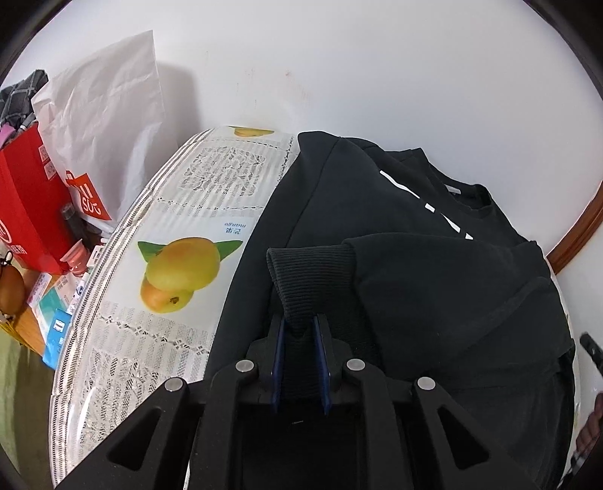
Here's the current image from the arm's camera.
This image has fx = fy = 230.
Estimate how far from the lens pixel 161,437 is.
approximately 41 millimetres
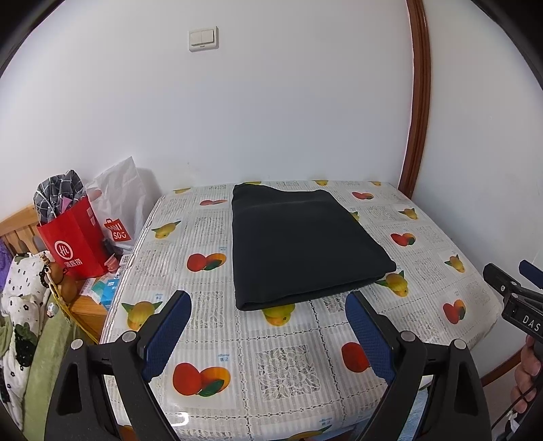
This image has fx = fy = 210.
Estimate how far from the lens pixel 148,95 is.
approximately 480 millimetres
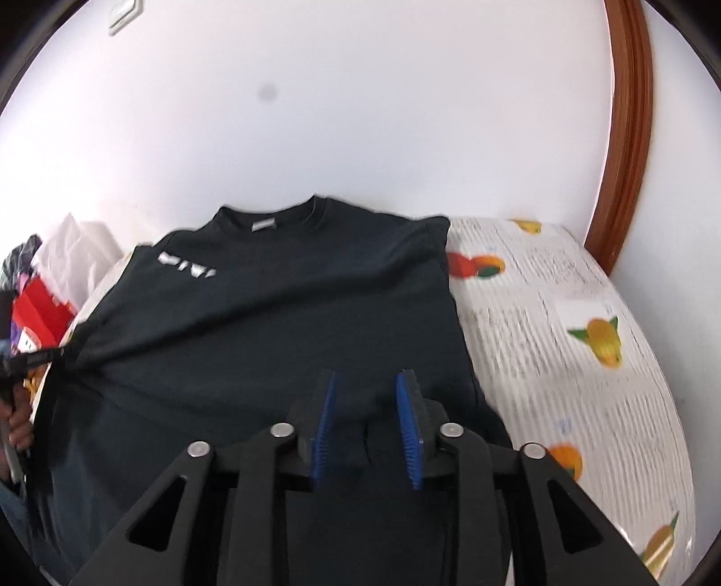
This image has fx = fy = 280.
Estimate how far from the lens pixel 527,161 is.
approximately 337 millimetres
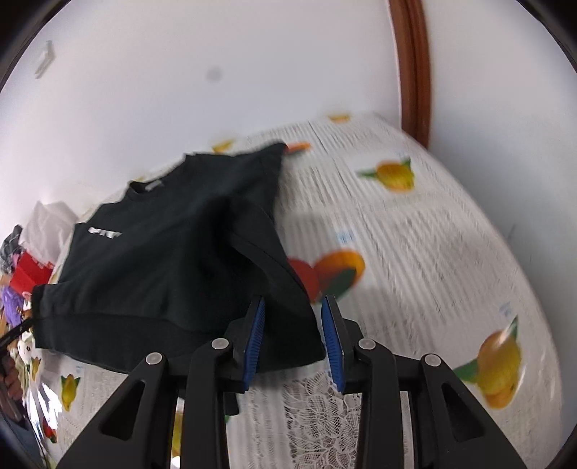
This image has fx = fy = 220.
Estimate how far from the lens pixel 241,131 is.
approximately 437 millimetres
